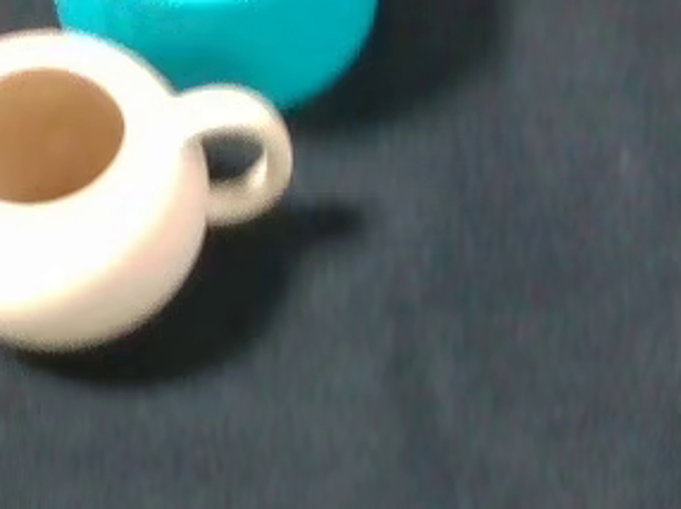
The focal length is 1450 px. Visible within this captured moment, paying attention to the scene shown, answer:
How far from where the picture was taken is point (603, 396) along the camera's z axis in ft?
1.381

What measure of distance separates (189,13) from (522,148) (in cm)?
11.5

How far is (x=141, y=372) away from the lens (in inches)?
16.52

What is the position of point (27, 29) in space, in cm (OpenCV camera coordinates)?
(-10.3, -7.4, 48.1)

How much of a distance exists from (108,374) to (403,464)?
90mm

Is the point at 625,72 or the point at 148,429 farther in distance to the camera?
the point at 625,72

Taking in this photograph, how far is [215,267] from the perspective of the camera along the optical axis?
1.438 feet

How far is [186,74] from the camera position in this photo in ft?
1.467

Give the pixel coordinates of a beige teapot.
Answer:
(55, 184)

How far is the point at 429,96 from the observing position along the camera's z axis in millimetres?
472

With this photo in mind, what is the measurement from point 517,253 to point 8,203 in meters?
0.152

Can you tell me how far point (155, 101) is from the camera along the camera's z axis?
0.400 m

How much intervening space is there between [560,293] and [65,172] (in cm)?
15.2

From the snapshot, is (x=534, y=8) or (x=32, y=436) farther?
(x=534, y=8)

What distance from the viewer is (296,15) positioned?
16.95 inches

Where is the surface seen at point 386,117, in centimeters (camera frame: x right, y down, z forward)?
(1.5, -4.3, 46.7)

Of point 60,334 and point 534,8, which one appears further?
point 534,8

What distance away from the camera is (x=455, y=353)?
1.399ft
